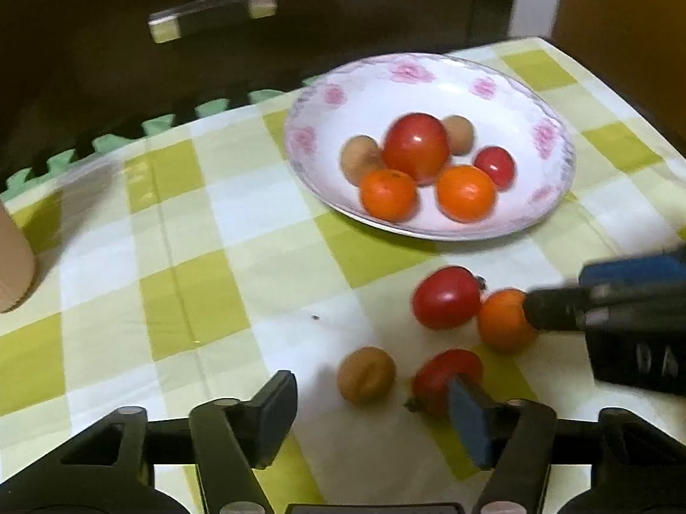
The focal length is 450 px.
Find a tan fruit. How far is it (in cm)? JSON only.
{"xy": [368, 372], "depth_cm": 19.0}
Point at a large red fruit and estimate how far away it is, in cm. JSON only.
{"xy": [414, 146], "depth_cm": 24.4}
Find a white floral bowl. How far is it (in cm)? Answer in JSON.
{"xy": [358, 97], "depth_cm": 30.6}
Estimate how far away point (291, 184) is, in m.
0.280
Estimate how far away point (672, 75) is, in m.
0.602
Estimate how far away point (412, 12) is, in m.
0.333
